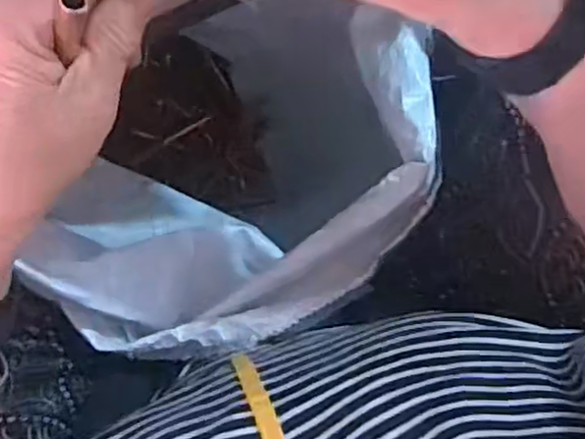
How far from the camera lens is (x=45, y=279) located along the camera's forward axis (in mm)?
363

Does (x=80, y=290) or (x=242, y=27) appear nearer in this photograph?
(x=80, y=290)

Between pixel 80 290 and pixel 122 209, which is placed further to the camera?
pixel 122 209

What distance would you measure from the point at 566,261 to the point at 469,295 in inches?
2.28

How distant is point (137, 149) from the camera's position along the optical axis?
2.423 ft

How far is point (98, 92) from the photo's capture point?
258mm

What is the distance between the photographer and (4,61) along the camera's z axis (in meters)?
0.240

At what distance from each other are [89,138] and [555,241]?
0.267 m

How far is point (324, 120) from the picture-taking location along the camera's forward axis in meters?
0.764

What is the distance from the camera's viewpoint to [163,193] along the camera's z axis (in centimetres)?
54.2

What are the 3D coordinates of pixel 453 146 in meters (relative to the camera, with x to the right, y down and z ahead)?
(0.095, -0.044, 0.415)

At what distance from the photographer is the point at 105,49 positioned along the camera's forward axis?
25.8cm

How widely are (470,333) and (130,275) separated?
19.1 centimetres

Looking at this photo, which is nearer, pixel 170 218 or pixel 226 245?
pixel 226 245

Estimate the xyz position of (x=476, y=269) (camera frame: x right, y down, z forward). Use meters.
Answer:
(0.108, 0.029, 0.421)

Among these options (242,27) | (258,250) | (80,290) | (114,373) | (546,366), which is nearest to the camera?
(546,366)

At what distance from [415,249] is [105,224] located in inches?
8.50

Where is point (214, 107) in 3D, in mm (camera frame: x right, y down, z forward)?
(-88, -125, 757)

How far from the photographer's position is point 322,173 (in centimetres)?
77.9

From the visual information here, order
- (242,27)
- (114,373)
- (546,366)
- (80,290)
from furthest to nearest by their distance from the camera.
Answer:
(242,27) > (114,373) > (80,290) > (546,366)

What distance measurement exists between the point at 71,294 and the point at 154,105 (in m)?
0.403

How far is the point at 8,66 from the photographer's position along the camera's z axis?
0.789 feet

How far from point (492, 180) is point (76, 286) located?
24.3cm
